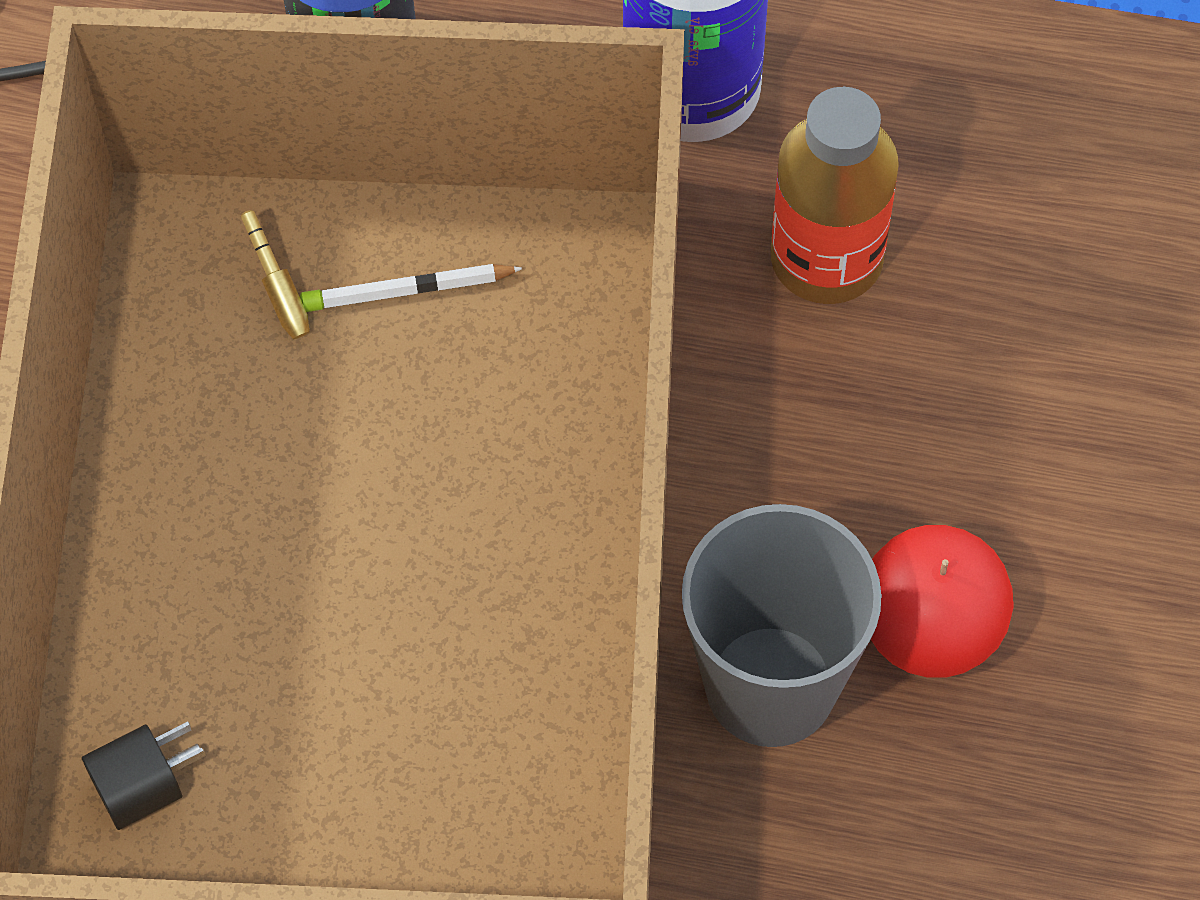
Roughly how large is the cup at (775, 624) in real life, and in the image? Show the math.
Actual span ≈ 7.4 cm
Endpoints: (694, 646), (880, 596)
Span in pixels = √((880 − 694)² + (646 − 596)²) = 193 px
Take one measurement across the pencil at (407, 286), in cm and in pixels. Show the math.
Actual span ≈ 9.5 cm
Endpoints: (302, 302), (518, 270)
Span in pixels = √((518 − 302)² + (302 − 270)²) = 218 px
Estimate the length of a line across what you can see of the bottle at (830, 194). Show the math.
Actual span ≈ 4.9 cm
Endpoints: (776, 187), (892, 203)
Span in pixels = √((892 − 776)² + (203 − 187)²) = 117 px
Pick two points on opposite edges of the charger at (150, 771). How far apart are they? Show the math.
Actual span ≈ 3.2 cm
Endpoints: (130, 732), (167, 804)
Span in pixels = √((167 − 130)² + (804 − 732)²) = 81 px
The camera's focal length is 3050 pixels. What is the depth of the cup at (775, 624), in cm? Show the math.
Depth = focal length × actual span ÷ span in pixels = 3050 × 7.4 ÷ 193 = 116.9 cm
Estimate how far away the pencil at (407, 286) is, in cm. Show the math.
Depth = focal length × actual span ÷ span in pixels = 3050 × 9.5 ÷ 218 = 132.9 cm
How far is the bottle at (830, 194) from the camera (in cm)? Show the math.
Depth = focal length × actual span ÷ span in pixels = 3050 × 4.9 ÷ 117 = 127.7 cm
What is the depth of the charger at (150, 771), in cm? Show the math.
Depth = focal length × actual span ÷ span in pixels = 3050 × 3.2 ÷ 81 = 120.5 cm
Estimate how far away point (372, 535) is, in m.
1.279
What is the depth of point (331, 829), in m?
1.222
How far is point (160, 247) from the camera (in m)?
1.341
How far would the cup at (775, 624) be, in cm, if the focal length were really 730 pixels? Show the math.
Depth = focal length × actual span ÷ span in pixels = 730 × 7.4 ÷ 193 = 28.0 cm
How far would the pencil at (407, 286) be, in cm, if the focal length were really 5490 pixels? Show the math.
Depth = focal length × actual span ÷ span in pixels = 5490 × 9.5 ÷ 218 = 239.2 cm
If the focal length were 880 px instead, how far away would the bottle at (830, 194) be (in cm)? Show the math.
Depth = focal length × actual span ÷ span in pixels = 880 × 4.9 ÷ 117 = 36.9 cm
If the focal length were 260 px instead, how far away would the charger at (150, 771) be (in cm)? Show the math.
Depth = focal length × actual span ÷ span in pixels = 260 × 3.2 ÷ 81 = 10.3 cm
